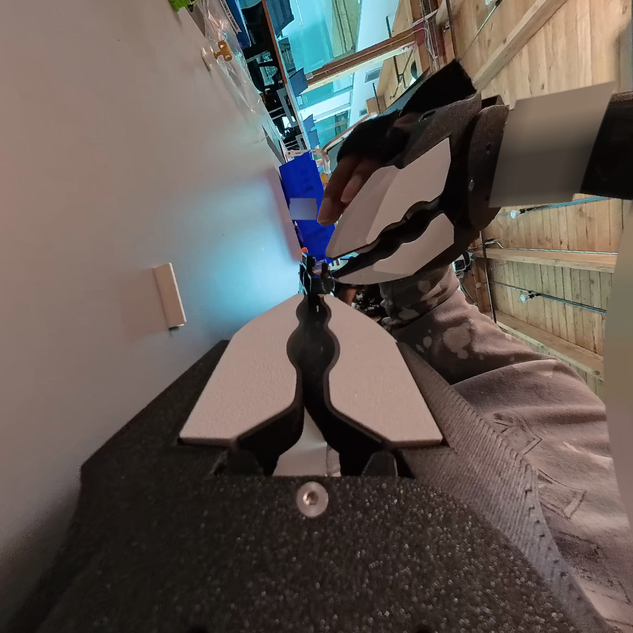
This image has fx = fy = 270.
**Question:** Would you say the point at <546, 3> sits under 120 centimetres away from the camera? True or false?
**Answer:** False

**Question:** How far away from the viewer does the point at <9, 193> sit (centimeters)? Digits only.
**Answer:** 8.3

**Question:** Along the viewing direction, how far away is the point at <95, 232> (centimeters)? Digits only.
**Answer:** 10.9

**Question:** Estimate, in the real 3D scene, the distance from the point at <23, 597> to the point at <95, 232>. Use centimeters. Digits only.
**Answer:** 11.3

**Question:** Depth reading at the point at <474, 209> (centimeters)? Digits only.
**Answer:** 17.6

